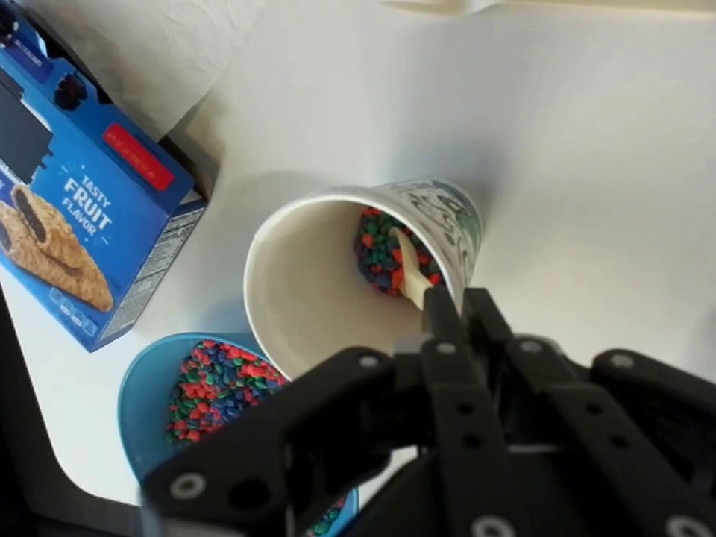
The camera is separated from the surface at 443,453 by 8.6 centimeters.
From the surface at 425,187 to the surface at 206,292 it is 20.2 centimeters.
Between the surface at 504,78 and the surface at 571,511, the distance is 23.8 centimeters.
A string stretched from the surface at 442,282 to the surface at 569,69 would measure 12.0 centimeters.
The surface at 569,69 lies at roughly 26.4 centimeters from the camera.
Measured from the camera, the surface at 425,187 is 25.7 centimeters away.
